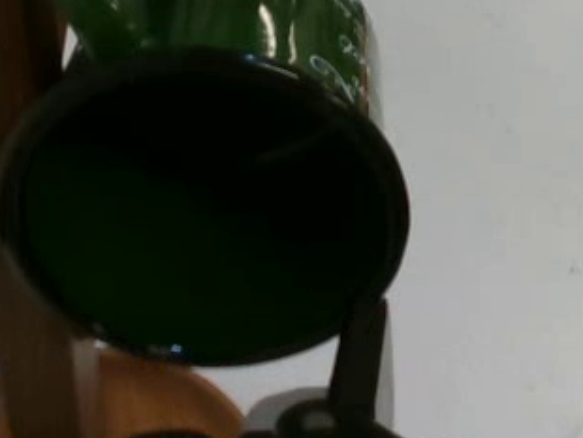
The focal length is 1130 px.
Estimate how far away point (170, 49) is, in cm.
23.5
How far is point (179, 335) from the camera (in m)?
0.276
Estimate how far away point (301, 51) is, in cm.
24.8
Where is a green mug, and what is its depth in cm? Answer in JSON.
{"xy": [202, 203], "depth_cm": 30.7}
